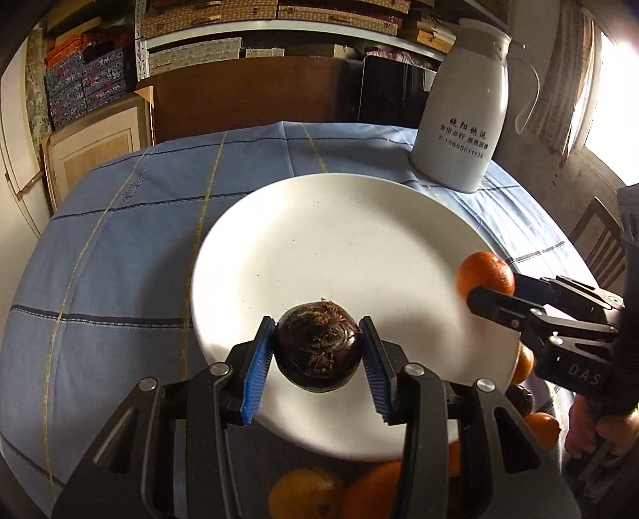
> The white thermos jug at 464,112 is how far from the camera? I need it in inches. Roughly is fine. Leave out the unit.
10
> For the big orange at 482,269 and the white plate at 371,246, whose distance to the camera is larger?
white plate
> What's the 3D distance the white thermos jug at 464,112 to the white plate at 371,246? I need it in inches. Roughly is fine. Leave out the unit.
10
